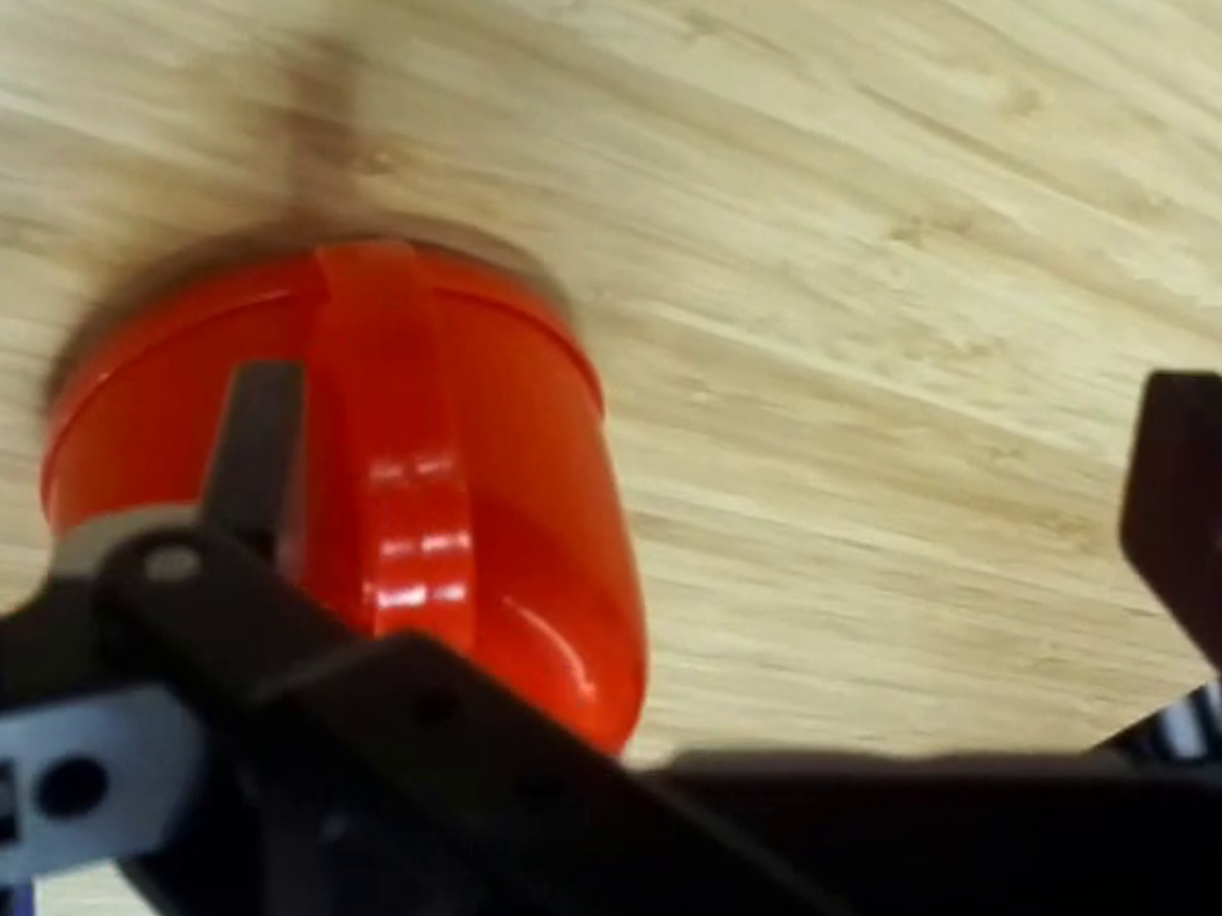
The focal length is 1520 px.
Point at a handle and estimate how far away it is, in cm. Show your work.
Location: (375, 358)
Edges: (341, 459), (457, 438)
Span in the image = sqrt((457 - 341)**2 + (459 - 438)**2) = 118 px
True span ~ 1.6 cm
Depth = focal length * true span / span in the image = 1520 * 1.6 / 118 = 20.6 cm
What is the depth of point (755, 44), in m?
0.254
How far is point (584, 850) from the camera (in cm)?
8.0
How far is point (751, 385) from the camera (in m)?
0.333
